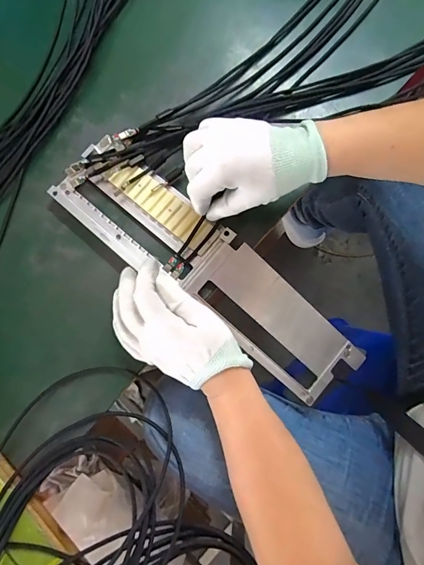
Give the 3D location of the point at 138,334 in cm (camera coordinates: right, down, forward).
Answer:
(-7.0, 5.0, 33.8)

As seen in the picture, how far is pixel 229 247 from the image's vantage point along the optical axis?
37.3 cm

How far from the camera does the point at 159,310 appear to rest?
325 millimetres

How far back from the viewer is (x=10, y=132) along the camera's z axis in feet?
1.420

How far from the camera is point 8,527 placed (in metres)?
0.343

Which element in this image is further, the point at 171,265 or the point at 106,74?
the point at 106,74

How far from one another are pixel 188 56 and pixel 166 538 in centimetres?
55.2

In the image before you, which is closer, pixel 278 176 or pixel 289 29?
pixel 278 176

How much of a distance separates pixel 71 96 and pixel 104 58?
0.067m

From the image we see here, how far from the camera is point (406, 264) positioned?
1.365ft

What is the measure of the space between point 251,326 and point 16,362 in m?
0.263

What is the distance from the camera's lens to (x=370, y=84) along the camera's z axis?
39.8 centimetres

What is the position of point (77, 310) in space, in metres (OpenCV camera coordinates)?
(-0.152, 0.032, 0.398)

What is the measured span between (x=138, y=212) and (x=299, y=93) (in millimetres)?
232

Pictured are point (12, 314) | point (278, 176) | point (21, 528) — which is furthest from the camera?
point (12, 314)

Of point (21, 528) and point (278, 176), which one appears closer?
point (278, 176)

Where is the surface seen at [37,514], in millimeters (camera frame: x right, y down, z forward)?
(-170, 225, 347)

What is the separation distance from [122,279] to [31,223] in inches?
5.81

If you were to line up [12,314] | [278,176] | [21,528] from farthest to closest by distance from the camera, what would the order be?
[12,314] → [21,528] → [278,176]

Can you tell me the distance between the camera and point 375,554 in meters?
0.402

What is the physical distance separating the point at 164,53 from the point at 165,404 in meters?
0.437

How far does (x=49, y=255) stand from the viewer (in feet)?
1.345

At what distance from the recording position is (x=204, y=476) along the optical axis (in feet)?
1.148
